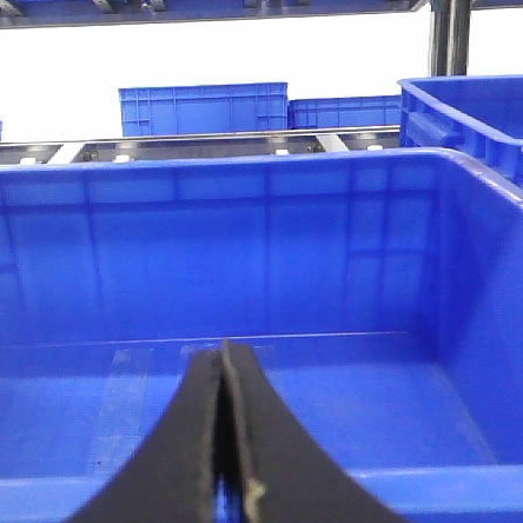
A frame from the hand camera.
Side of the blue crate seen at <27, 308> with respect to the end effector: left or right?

left

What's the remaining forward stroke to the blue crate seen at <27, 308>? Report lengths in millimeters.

335

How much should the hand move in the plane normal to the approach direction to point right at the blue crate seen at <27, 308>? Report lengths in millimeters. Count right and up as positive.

(-158, -159)

